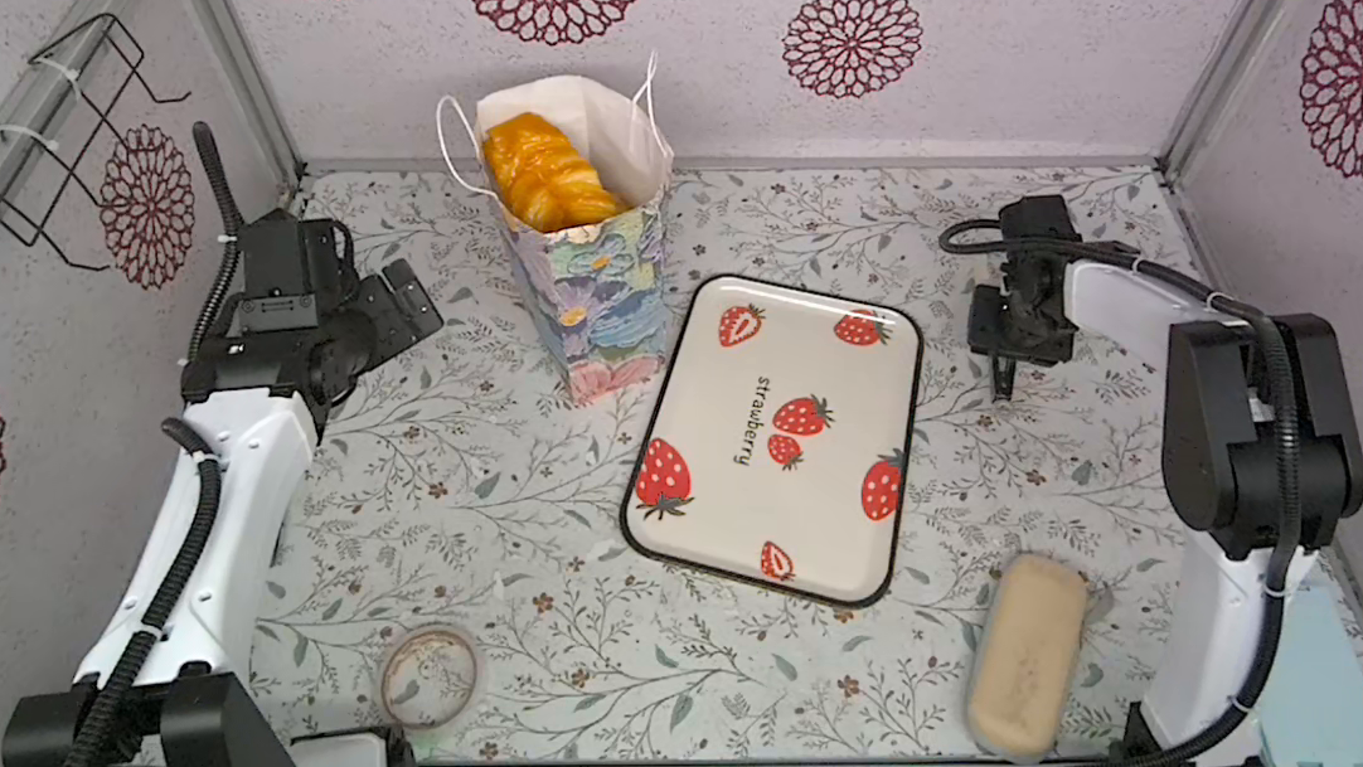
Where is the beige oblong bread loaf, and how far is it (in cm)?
(1033, 621), 83.8 cm
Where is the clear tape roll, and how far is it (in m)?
(433, 669), 0.843 m
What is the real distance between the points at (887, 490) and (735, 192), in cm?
44.3
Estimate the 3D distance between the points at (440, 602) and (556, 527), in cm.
12.7
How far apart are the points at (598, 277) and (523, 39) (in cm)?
40.0
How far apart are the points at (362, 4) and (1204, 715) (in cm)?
105.3
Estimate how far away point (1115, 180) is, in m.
1.230
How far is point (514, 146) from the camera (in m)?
0.944
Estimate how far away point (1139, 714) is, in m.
0.688
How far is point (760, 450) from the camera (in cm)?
97.8
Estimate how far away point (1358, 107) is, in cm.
96.0
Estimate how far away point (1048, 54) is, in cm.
116.1
